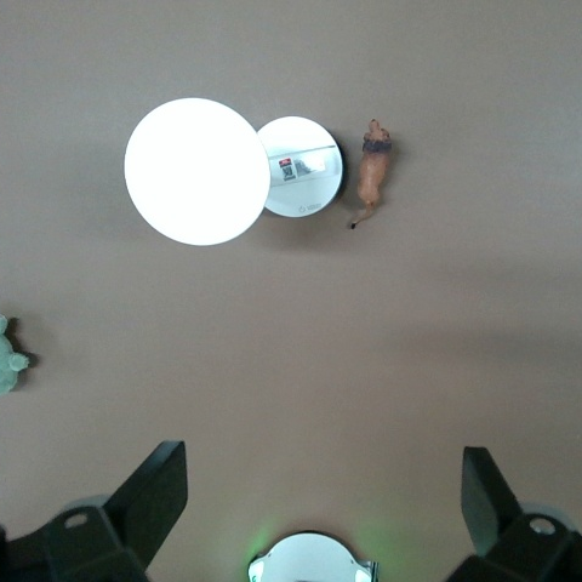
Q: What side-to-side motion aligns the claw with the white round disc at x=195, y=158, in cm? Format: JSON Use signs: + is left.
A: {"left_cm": 11.9}
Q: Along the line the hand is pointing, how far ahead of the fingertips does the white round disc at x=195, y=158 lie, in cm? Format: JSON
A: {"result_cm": 23.1}
